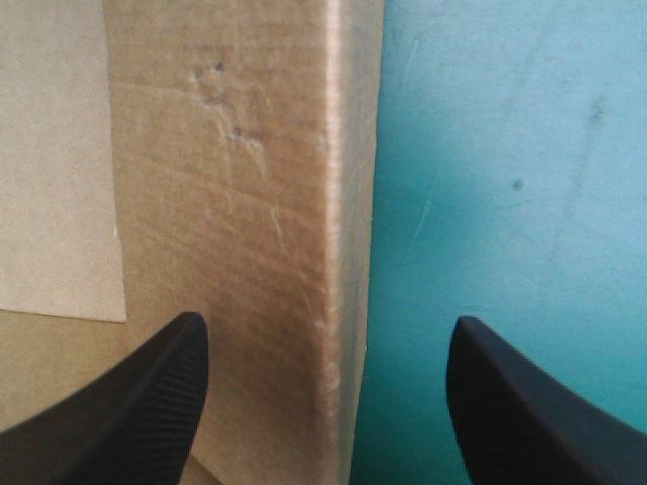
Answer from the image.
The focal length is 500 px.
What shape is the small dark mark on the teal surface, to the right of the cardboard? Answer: A roughly round dot
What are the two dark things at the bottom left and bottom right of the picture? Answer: Your gripper's fingers
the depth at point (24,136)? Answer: 8 inches.
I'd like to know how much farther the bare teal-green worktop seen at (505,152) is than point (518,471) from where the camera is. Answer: 4 inches.
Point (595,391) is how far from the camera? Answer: 8 inches.
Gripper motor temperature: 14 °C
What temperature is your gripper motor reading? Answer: 14 °C
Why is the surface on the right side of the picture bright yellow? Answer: It isn't yellow; the surface on the right is teal.
